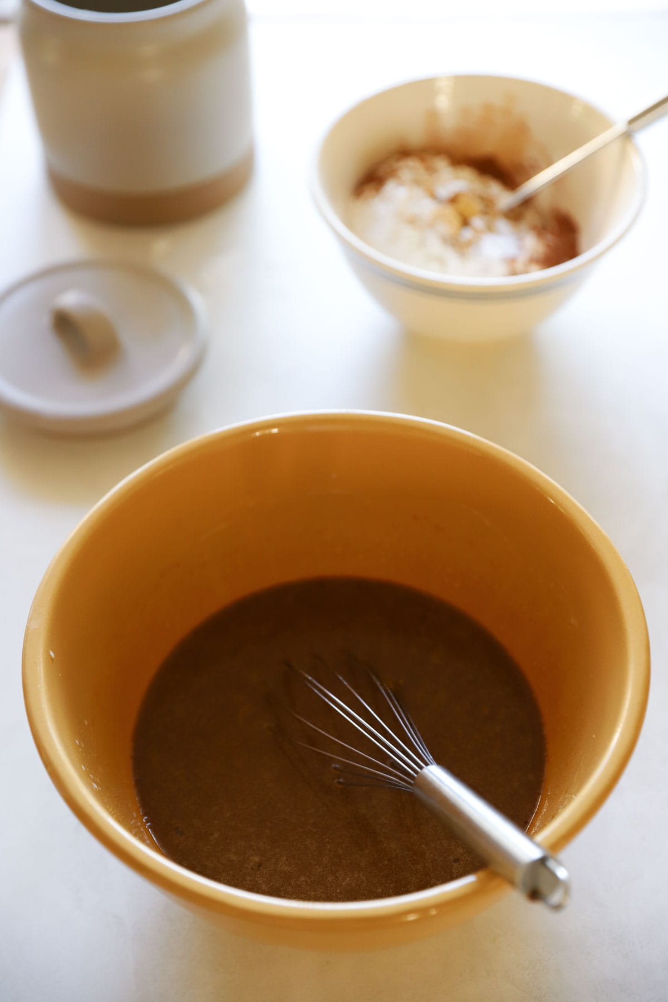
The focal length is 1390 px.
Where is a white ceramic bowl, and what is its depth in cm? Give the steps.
Location: (514, 145)
Endpoints: (313, 190), (643, 192)
Span in the image = sqrt((643 - 313)^2 + (192 - 190)^2) = 330 px
Real span: about 18.9 cm
Distance from the camera = focal length * real span / span in the image = 1390 * 18.9 / 330 = 79.6 cm
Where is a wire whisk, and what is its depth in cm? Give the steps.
Location: (428, 785)
Endpoints: (289, 666), (567, 899)
Span in the image = sqrt((567 - 289)^2 + (899 - 666)^2) = 363 px
Real span: about 13.1 cm
Distance from the camera = focal length * real span / span in the image = 1390 * 13.1 / 363 = 50.2 cm
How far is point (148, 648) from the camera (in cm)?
60.6
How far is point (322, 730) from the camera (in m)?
0.59
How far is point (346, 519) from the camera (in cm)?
63.1
